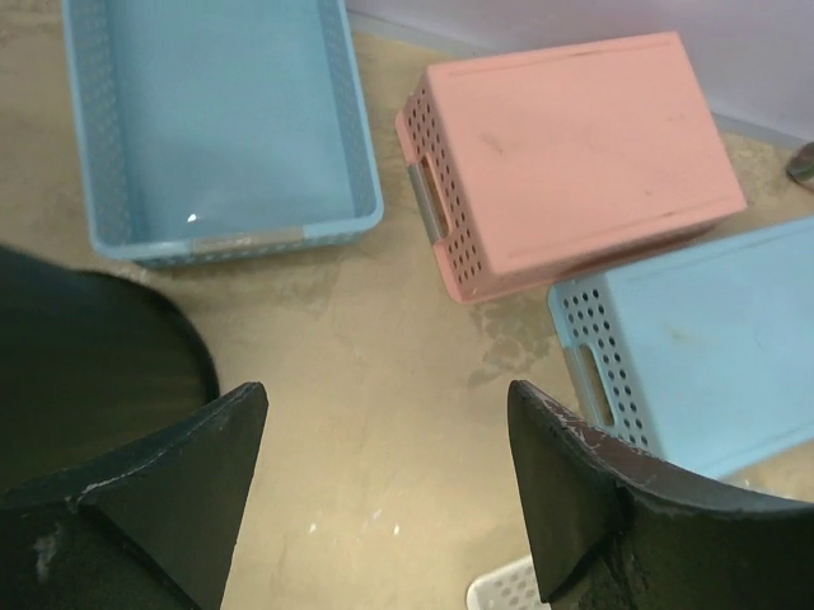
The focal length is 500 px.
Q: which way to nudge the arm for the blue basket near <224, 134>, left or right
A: left
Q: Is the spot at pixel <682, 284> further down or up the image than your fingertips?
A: up
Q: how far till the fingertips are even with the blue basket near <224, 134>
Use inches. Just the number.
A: 13.6
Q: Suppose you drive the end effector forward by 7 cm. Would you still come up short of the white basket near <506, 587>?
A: no
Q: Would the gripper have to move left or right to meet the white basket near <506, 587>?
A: right
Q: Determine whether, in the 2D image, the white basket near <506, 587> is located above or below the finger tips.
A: below
